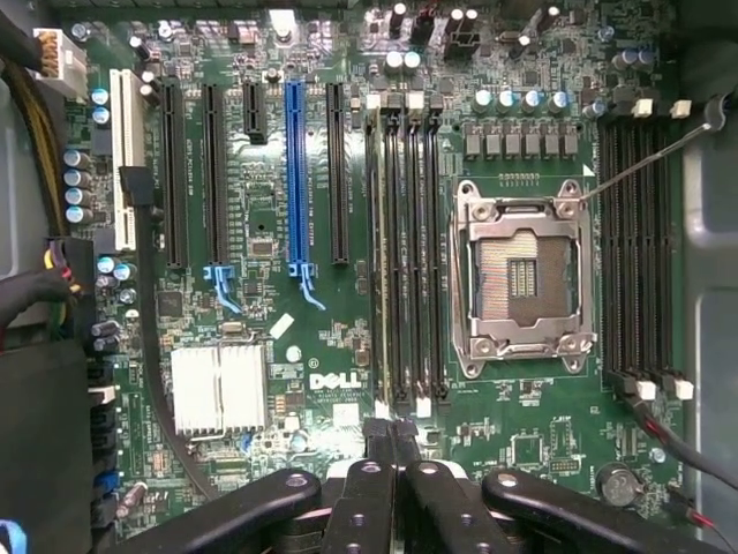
closer to camera (the surface at 105,45 vs the surface at 53,470) = surface at 53,470
further back: the surface at 276,481 or the empty processor socket located at 521,277 = empty processor socket located at 521,277
the surface at 321,381 camera depth (cm) = 23.4
the surface at 665,206 depth (from camera) (cm) = 24.0
